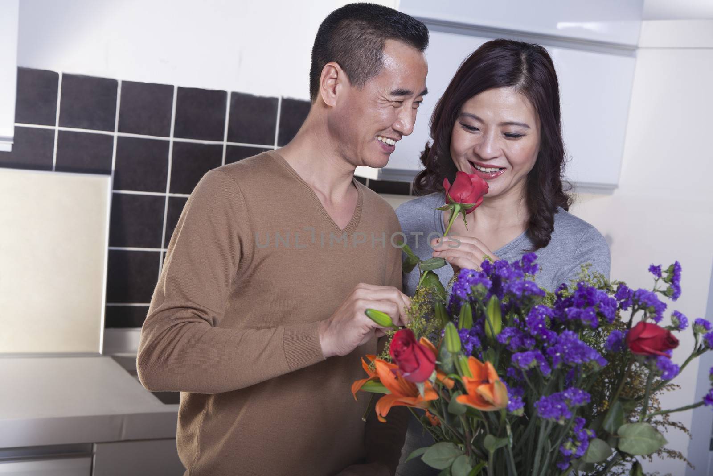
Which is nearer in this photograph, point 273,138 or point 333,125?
point 333,125

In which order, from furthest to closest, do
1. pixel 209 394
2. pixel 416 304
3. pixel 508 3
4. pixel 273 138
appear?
1. pixel 273 138
2. pixel 508 3
3. pixel 209 394
4. pixel 416 304

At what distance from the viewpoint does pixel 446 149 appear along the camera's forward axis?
1.38 metres

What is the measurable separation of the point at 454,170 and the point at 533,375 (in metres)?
0.86

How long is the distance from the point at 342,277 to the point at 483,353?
0.48 metres

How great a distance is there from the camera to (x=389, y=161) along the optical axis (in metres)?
1.84

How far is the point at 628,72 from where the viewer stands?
1996mm

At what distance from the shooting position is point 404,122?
3.43 feet

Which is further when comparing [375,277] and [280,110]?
[280,110]

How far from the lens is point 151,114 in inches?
77.7

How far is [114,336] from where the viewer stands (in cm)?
203

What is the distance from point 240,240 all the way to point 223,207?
53mm

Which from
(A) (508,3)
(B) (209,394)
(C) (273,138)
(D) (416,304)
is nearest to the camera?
(D) (416,304)

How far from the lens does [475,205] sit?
90cm

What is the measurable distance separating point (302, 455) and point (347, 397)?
113mm

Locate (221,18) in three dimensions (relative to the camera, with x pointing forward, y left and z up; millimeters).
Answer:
(2002, 404, 656)

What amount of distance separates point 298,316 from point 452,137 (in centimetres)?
51

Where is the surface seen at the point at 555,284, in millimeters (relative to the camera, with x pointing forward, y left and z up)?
(1230, -367, -86)

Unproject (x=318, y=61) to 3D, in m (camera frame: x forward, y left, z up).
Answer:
(1.12, 0.06, 0.29)

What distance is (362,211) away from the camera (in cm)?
113

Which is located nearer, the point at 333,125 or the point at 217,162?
the point at 333,125

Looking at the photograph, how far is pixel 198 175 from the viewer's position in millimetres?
2051

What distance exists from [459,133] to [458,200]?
1.34 ft
